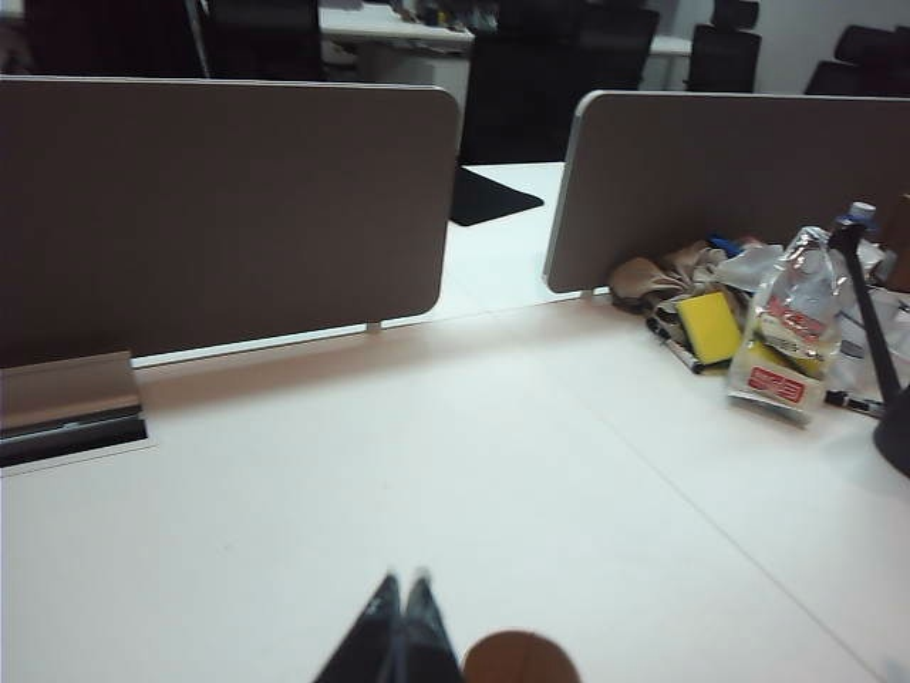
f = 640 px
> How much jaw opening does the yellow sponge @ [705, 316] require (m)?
0.073 metres
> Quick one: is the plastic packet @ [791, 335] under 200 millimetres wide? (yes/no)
Yes
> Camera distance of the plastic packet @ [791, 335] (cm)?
89.2 centimetres
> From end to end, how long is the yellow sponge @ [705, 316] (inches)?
4.0 inches
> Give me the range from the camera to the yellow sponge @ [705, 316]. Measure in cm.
97.8 centimetres
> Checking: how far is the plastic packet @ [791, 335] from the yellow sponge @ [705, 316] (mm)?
124 millimetres
